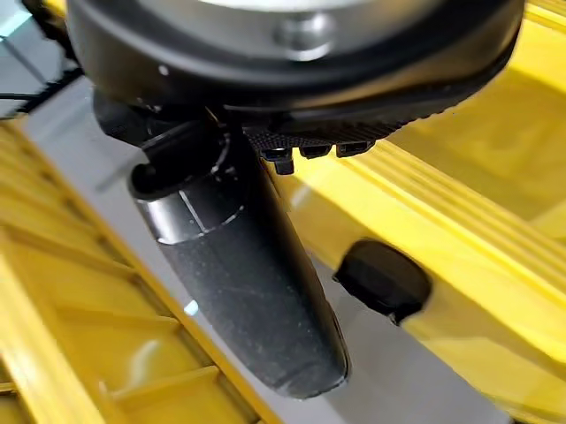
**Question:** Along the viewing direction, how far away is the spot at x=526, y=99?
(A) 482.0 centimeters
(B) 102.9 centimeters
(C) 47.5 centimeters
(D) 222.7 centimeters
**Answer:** (C) 47.5 centimeters

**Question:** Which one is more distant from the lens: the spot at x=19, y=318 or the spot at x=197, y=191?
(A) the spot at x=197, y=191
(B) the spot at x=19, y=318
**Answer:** (B) the spot at x=19, y=318

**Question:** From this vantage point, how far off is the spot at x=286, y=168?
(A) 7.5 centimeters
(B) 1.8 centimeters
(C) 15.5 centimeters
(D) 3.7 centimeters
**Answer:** (C) 15.5 centimeters

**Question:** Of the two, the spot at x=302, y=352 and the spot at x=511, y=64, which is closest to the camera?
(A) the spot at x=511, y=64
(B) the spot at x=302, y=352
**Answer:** (B) the spot at x=302, y=352

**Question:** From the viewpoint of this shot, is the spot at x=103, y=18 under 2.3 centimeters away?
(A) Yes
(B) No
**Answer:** (B) No

